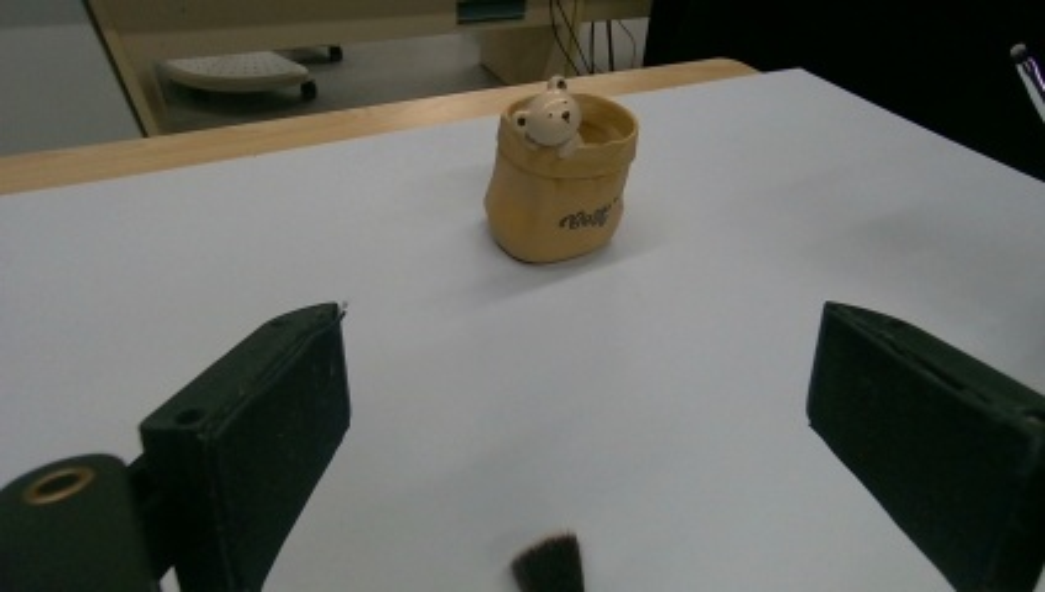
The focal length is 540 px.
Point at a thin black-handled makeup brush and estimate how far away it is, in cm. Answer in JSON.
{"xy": [545, 566], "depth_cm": 19.1}
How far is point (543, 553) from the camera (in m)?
0.196
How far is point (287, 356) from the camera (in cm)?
7.4
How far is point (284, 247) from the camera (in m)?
0.316
